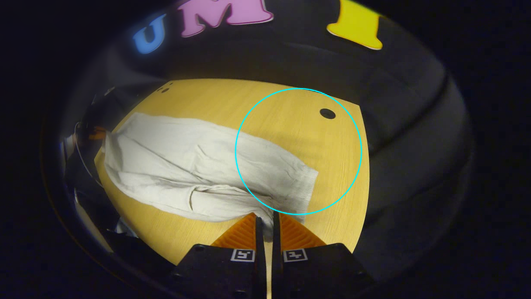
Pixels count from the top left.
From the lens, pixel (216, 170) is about 20.8 centimetres away.
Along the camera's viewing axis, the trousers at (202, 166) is 21.1 centimetres out.
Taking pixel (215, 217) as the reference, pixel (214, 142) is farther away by 7.9 centimetres.
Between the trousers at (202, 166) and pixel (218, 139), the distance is 6.4 centimetres.
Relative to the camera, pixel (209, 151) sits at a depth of 22.7 centimetres.
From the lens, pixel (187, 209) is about 15.8 centimetres away.
